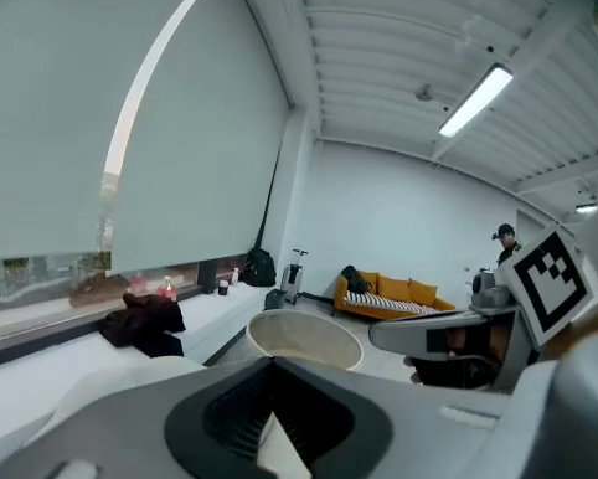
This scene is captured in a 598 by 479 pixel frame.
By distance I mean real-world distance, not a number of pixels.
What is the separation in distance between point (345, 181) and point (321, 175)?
0.408m

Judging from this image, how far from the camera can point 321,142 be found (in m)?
3.213

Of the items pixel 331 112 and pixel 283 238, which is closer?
pixel 283 238

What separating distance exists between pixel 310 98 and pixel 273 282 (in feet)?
7.364

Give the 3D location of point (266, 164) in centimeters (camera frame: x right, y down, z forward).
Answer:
(-31.9, -77.4, 185.6)

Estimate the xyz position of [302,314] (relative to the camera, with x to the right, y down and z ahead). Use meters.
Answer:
(0.029, 0.491, 1.166)

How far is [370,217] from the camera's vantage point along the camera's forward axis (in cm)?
309.6

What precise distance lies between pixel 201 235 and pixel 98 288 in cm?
62.4

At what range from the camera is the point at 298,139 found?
2.191 m

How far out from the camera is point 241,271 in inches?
73.46

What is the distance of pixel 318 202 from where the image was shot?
319.1cm

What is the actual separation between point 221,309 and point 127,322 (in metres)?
0.628

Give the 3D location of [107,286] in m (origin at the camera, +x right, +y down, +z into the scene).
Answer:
(-0.853, 0.184, 0.559)

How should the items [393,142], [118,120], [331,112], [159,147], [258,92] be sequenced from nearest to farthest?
[118,120] → [159,147] → [258,92] → [331,112] → [393,142]

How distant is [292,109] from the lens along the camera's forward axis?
2.193m

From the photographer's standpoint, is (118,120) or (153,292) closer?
(118,120)

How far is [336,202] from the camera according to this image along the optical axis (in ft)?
10.369

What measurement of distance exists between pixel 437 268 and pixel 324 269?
6.590ft

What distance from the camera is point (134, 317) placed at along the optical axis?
0.509 meters

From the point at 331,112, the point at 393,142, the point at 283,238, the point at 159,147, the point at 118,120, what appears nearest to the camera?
the point at 118,120

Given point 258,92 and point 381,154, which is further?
point 381,154

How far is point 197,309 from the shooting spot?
0.972 metres

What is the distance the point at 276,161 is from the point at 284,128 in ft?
1.535
